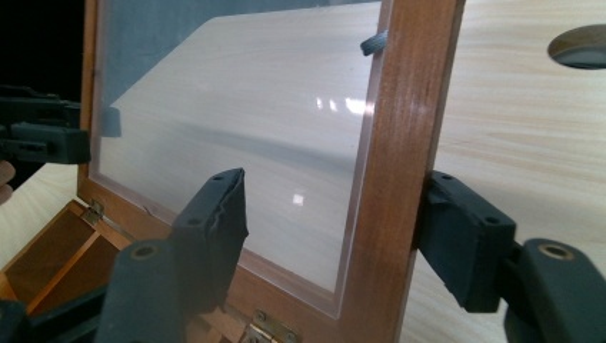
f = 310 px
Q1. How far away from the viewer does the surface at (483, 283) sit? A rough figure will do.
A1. 7 cm.

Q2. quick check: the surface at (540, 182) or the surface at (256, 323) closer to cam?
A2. The surface at (256, 323).

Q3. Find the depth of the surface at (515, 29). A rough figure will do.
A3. 24 cm.

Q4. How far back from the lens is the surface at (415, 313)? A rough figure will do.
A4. 15 cm.

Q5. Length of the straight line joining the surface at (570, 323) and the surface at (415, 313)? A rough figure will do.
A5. 11 cm.

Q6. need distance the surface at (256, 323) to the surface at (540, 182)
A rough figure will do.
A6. 16 cm.

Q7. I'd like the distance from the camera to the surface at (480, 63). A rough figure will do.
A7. 23 cm.

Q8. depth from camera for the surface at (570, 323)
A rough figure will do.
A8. 5 cm.

